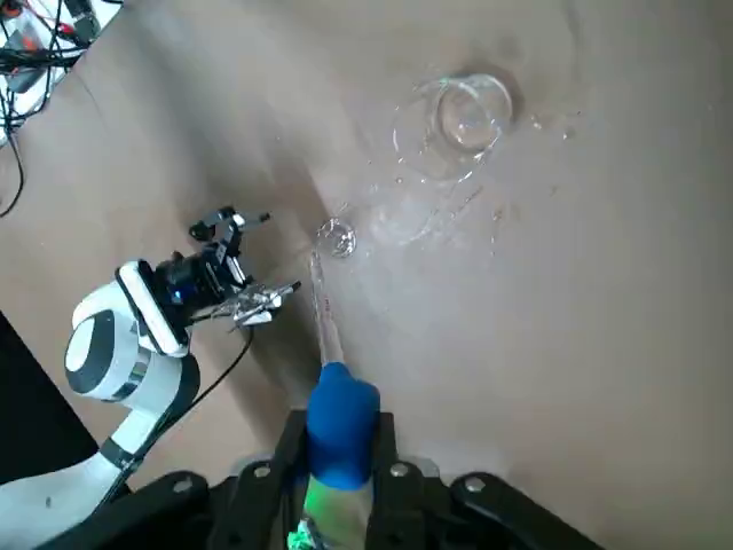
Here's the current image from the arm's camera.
Along the viewing direction, how far away is the spot at (x=218, y=456)?
=> It's roughly 1064 millimetres from the lens.
Give the depth of the spot at (x=147, y=411) relative to the camera.
=> That's 531 millimetres.
The spot at (x=75, y=60) to the spot at (x=23, y=527), how far?
=> My estimate is 677 millimetres.
Estimate the camera's range to the spot at (x=698, y=477).
=> It's roughly 554 millimetres from the lens.
So how far is the spot at (x=698, y=477) from the spot at (x=299, y=240)?
=> They're about 614 millimetres apart.
